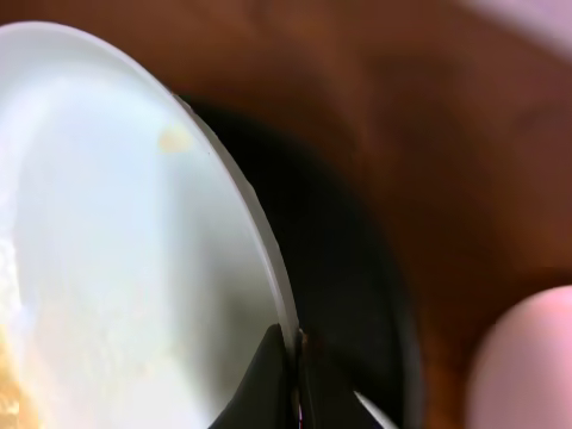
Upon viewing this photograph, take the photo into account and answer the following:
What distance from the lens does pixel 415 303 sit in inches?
10.90

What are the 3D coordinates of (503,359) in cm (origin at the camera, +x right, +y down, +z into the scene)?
(15.4, 10.2, 27.3)

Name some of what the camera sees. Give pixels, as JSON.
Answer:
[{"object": "plate", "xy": [84, 238]}]

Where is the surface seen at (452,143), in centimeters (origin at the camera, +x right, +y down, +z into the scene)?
(13.0, -5.5, 30.1)

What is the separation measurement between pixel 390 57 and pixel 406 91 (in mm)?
30

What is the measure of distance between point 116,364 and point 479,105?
12.35 inches

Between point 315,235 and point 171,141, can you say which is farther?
point 315,235

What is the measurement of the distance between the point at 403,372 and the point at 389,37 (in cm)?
25.2

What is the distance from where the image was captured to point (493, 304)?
0.937 feet

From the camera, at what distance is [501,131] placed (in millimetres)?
310

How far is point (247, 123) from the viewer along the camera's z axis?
0.276 meters

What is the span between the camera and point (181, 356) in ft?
0.346

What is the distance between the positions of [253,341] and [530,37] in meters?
0.367

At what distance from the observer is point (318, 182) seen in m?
0.276

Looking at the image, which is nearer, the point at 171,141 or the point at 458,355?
the point at 171,141

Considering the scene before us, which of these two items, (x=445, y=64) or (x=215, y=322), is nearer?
(x=215, y=322)

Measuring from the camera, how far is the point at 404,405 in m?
0.256

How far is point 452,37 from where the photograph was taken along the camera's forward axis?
31.6 centimetres
